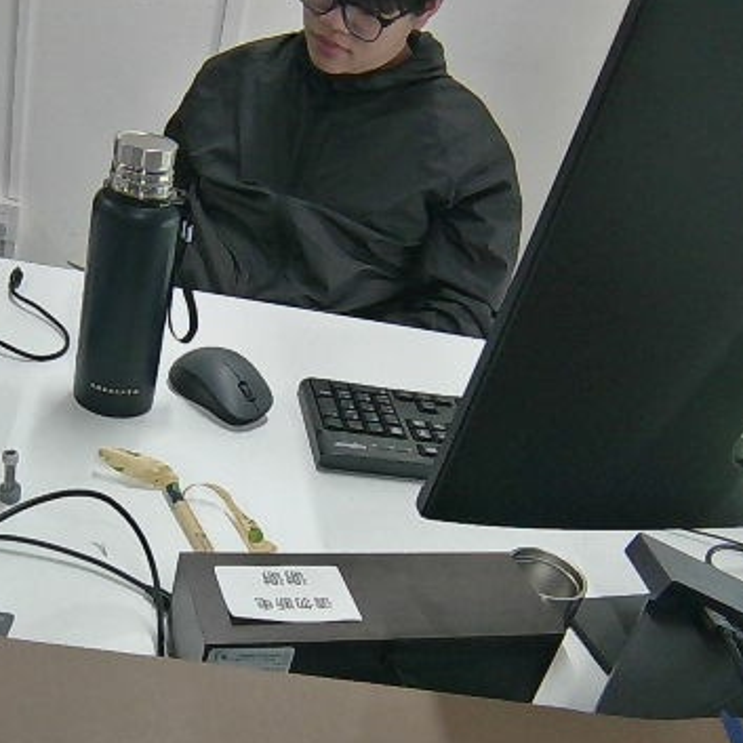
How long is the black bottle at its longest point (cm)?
Around 22.9cm
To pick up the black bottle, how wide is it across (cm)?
Around 6.6cm
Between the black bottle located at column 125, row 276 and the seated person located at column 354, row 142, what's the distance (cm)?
Around 69.7cm
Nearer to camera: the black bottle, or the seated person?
The black bottle
